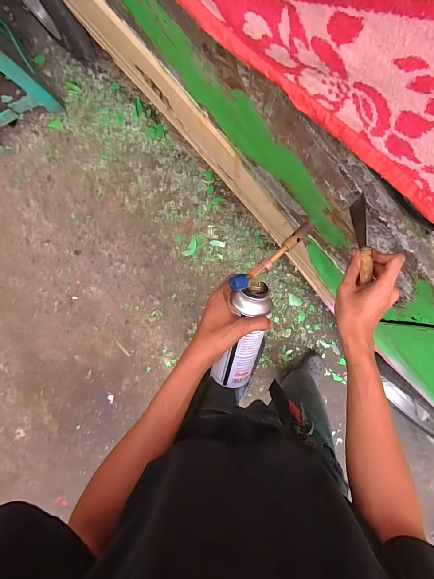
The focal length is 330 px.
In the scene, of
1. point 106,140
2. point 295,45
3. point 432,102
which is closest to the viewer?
point 432,102

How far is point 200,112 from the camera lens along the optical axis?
728mm

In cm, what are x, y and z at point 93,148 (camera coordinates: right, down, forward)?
(-45.9, -54.0, 137.6)

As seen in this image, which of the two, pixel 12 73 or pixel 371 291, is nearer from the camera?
pixel 371 291

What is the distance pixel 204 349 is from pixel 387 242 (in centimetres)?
31.1

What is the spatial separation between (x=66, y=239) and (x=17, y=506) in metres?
1.194

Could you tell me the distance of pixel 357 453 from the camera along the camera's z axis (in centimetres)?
38.3

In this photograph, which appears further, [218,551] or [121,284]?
[121,284]

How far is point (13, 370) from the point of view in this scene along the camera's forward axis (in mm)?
1379

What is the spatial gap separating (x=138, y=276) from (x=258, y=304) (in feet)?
3.196

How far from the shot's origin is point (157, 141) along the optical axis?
1351 mm

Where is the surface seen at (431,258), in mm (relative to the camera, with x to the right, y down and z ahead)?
(295, -42, 413)

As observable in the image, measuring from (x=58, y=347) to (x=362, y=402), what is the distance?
1.254 m

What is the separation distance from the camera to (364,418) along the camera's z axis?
39.1cm

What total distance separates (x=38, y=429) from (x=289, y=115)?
1.455 metres

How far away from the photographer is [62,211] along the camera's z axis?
1.362 metres

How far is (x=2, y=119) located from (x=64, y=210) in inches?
13.25

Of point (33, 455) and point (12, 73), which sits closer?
point (12, 73)

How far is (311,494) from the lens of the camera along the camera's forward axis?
30.5 cm

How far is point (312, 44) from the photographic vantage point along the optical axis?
33.7 centimetres

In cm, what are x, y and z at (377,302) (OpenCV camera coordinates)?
(21.2, 1.8, 40.1)

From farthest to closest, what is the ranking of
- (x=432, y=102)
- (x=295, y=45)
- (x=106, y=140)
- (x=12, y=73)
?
(x=106, y=140) → (x=12, y=73) → (x=295, y=45) → (x=432, y=102)

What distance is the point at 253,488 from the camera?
31.1cm
